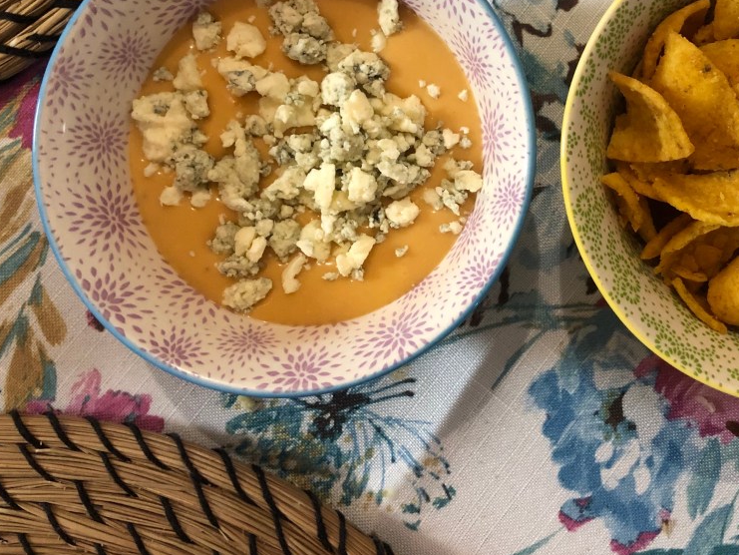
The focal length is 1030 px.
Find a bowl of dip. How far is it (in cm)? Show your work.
Pixel: (281, 148)
Opposite edges: (55, 253), (508, 40)
Apparent size = √((508 − 55)² + (253 − 40)²) = 501 px
Real size ≈ 13.0 cm
Distance = focal length × real size ÷ apparent size = 1030 × 13.0 ÷ 501 = 26.7 cm
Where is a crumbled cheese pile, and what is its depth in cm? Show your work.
Pixel: (305, 149)
Opposite edges: (136, 99), (466, 200)
Apparent size = √((466 − 136)² + (200 − 99)²) = 345 px
Real size ≈ 9.0 cm
Distance = focal length × real size ÷ apparent size = 1030 × 9.0 ÷ 345 = 26.9 cm
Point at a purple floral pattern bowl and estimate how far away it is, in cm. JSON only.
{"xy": [120, 73], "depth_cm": 26.3}
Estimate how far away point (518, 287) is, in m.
0.28
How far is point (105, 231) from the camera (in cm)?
26.0
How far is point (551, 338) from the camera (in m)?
0.28
